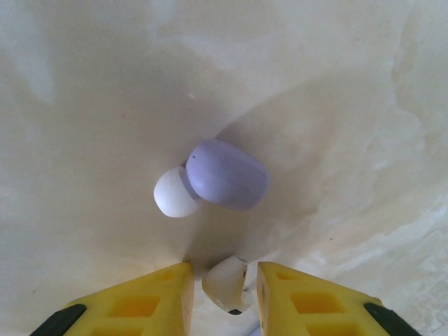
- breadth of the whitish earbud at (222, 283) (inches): 0.5
